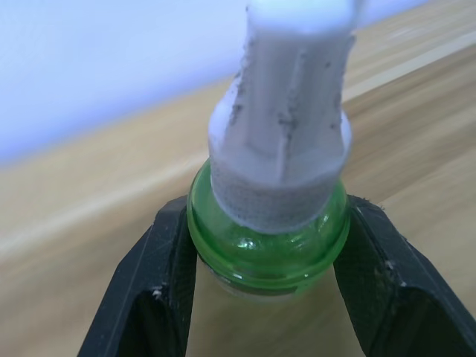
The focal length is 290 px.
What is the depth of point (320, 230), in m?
0.066
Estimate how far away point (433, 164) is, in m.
0.130
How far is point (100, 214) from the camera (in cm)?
13.1
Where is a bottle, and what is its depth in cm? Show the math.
Location: (268, 210)
Endpoints: (209, 147), (348, 152)
Span in the image = √((348 - 209)² + (152 - 147)²) = 139 px
True span ≈ 2.7 cm
Depth = focal length · true span / span in the image = 290 · 2.7 / 139 = 5.6 cm
